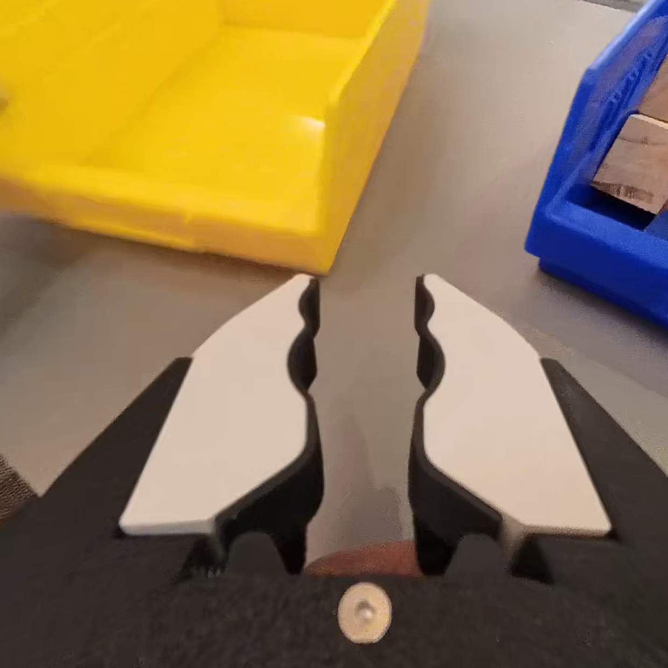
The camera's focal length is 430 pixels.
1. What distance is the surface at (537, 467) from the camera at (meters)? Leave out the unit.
0.069
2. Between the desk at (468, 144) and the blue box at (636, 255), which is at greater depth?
desk
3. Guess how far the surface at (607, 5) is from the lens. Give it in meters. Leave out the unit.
0.385
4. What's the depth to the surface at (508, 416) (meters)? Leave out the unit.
0.078
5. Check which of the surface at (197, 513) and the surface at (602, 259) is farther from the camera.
surface at (602, 259)
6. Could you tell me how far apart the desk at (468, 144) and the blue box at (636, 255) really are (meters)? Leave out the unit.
0.161
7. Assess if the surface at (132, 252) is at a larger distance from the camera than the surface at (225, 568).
yes
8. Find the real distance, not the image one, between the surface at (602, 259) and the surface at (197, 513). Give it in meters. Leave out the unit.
0.182
